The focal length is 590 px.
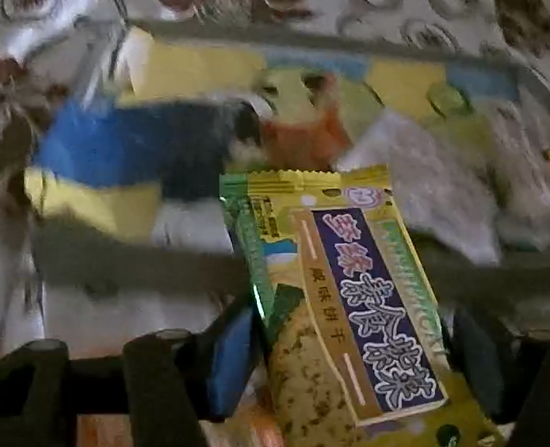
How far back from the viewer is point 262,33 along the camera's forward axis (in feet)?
1.50

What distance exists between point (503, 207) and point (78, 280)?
24.2cm

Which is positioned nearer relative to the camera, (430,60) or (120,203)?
(120,203)

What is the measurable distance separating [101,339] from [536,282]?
0.23 meters

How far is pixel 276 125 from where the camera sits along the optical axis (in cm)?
40.1

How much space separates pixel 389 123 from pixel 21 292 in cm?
26.7

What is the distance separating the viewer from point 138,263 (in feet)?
0.87

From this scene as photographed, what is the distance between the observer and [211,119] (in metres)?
0.40

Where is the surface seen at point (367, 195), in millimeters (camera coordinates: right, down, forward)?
(28, -8, 176)

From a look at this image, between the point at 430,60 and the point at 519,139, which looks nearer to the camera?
the point at 519,139

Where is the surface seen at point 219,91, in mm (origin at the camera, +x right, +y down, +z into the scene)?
(-42, -97, 428)

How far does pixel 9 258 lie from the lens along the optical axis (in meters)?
0.27

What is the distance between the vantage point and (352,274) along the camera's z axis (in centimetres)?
15.4

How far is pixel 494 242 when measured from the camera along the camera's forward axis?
0.30 m

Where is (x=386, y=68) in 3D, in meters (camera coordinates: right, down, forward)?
(0.091, -0.128, 0.470)

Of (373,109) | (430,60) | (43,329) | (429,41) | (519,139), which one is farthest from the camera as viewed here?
(429,41)

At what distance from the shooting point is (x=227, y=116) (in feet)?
1.31

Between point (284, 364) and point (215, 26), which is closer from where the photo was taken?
point (284, 364)

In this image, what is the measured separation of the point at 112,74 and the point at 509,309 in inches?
12.25

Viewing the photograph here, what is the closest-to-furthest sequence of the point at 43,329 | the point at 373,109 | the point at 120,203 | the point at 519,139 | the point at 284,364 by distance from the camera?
the point at 284,364 → the point at 43,329 → the point at 120,203 → the point at 519,139 → the point at 373,109

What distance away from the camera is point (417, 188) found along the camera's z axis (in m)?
0.34

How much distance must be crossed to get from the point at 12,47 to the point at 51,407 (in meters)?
0.40

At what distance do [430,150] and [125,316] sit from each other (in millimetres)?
228
